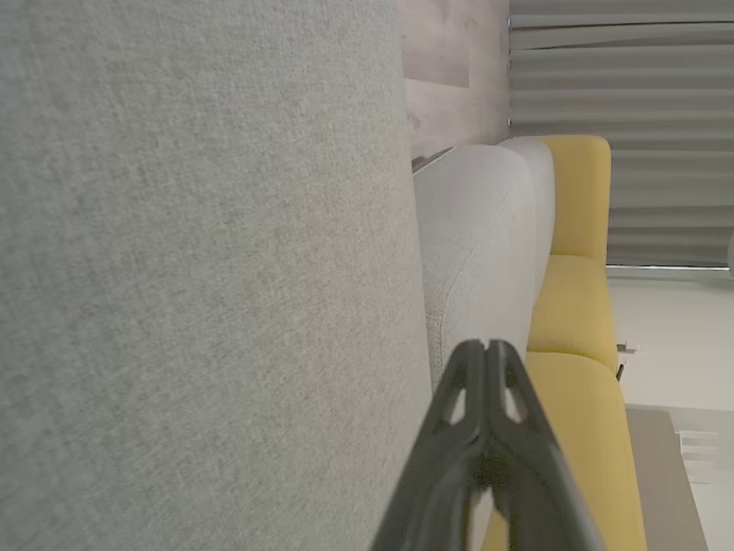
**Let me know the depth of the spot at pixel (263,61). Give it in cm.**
19.7 cm or so.

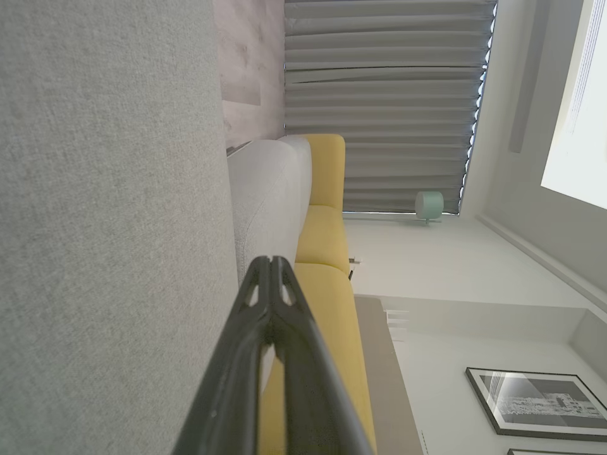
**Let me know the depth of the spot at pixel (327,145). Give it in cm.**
281.6 cm or so.

